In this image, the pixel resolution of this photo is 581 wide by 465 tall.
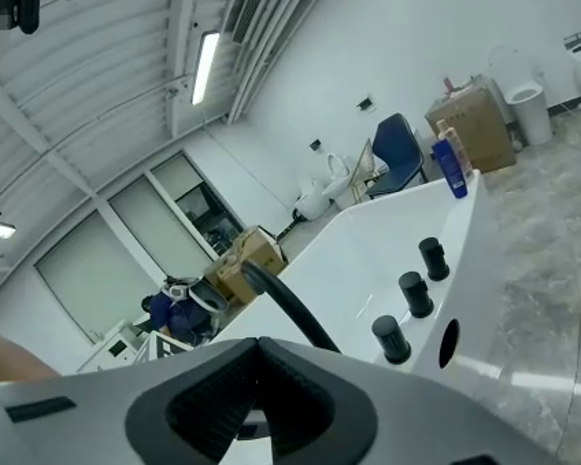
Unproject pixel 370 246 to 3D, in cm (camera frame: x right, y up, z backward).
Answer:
(41.7, -6.9, -105.6)

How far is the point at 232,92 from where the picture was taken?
10.606 feet

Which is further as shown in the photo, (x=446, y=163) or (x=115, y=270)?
(x=115, y=270)

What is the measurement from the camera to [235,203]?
11.890ft

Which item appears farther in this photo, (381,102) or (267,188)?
(267,188)

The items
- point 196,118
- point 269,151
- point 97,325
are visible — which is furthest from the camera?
point 269,151

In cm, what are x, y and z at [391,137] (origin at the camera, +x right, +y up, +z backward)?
(82.5, 76.1, -155.1)

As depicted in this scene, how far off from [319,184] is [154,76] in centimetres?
288.3

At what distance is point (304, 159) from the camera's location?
12.385 ft

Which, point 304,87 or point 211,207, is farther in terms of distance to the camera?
point 211,207

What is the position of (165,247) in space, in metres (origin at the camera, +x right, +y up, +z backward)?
(-2.078, -0.244, -3.062)

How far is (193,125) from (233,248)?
244.5 centimetres

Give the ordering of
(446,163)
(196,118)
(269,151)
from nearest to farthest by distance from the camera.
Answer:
(446,163), (196,118), (269,151)

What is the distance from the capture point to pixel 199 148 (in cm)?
342.1

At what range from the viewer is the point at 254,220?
3.755m

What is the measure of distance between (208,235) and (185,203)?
70.3 centimetres

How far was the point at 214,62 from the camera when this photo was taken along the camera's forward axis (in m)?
2.303

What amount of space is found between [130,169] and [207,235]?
1.772 metres

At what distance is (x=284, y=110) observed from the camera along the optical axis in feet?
10.760

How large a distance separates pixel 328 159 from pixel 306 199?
754 mm

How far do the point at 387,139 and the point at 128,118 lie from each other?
301.7 centimetres

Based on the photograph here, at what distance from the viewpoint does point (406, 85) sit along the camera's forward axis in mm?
1972

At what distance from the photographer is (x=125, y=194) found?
282.3 cm
